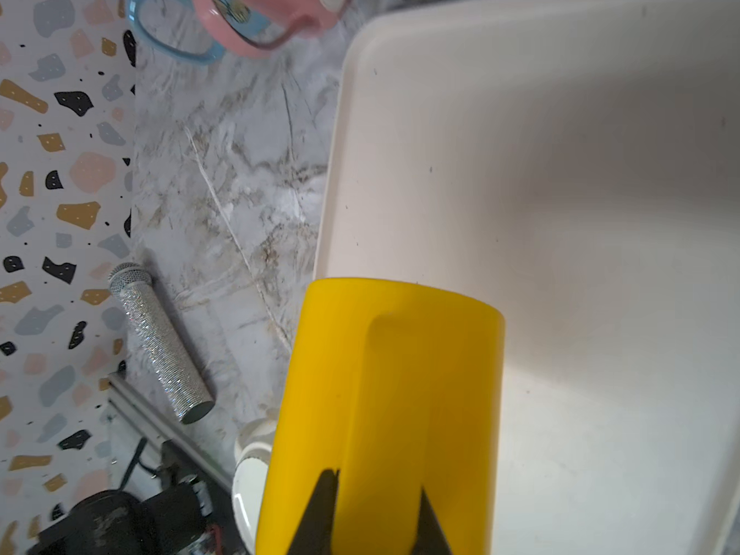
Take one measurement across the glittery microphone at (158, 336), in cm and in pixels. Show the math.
True size ≈ 22.4 cm
Edges: (121, 264), (201, 417)
Size in pixels = √((201 − 121)² + (417 − 264)²) = 173 px
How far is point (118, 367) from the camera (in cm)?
64.5
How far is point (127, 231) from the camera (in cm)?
62.2
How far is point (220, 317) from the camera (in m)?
0.421
